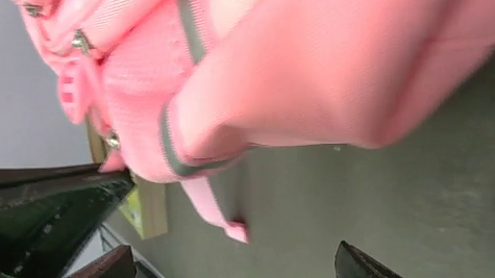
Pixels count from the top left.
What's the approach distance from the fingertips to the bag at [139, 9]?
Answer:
0.073 metres.
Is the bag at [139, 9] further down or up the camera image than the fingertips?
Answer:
Up.
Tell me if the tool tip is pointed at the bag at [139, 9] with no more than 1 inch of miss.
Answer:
No.
